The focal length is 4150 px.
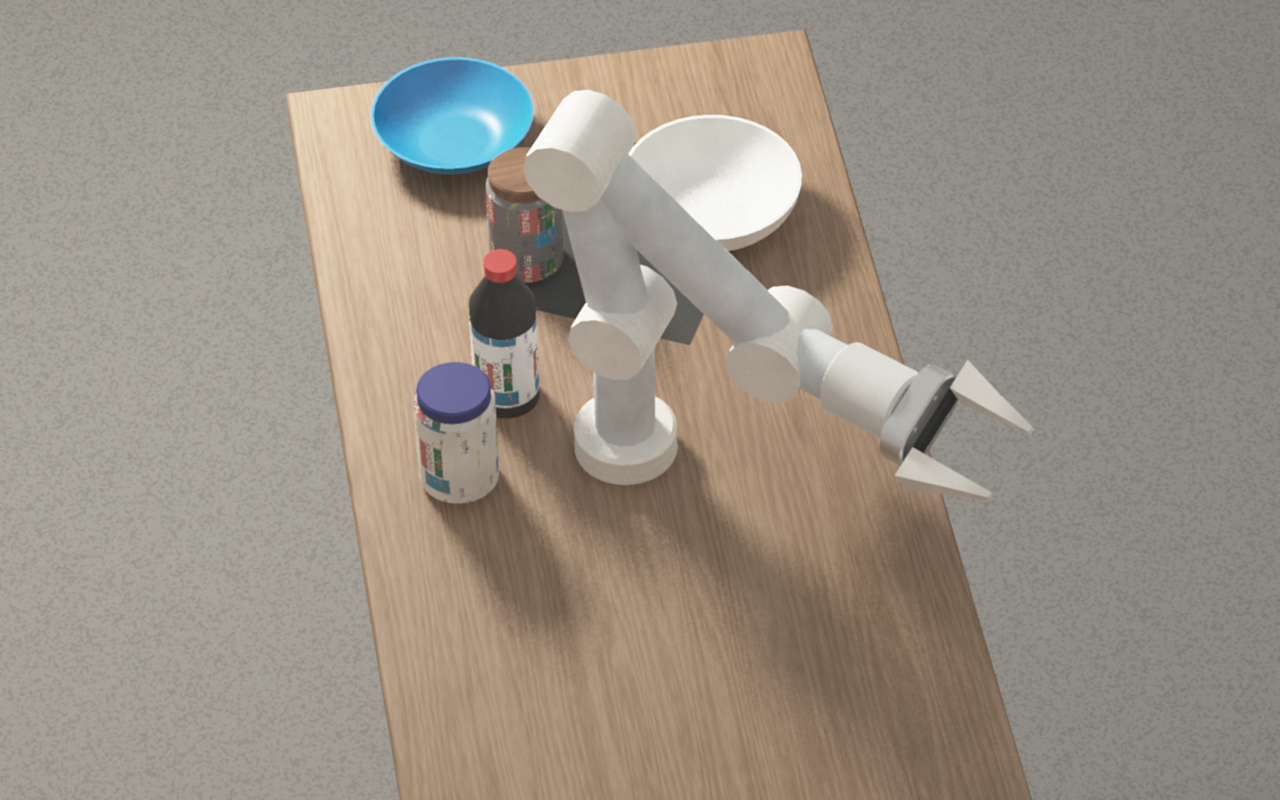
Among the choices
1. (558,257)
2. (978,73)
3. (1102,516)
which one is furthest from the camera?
(978,73)

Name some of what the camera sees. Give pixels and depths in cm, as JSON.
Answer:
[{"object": "bottle", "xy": [505, 335], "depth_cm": 384.2}, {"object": "jar", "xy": [456, 432], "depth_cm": 377.3}]

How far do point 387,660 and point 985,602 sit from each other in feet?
4.428

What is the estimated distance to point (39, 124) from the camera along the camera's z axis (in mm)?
5509

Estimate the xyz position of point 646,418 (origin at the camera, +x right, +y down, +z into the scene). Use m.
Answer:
(0.006, 0.017, 3.834)

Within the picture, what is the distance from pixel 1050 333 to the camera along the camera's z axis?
17.112 ft

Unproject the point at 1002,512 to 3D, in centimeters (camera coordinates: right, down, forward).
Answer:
(43.7, 13.6, 501.1)

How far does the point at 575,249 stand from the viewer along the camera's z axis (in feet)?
12.110

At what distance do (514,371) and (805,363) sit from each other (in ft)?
0.959

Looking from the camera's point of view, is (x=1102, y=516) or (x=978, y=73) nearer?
(x=1102, y=516)

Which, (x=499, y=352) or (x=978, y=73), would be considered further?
(x=978, y=73)

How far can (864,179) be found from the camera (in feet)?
17.758

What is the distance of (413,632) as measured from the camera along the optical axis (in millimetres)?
3745

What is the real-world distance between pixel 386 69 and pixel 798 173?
1.597 meters

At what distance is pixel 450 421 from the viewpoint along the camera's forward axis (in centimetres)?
376.6

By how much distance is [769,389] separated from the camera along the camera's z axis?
3.793 metres

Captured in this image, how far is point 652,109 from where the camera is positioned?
421.5 centimetres

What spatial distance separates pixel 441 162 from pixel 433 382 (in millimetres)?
434
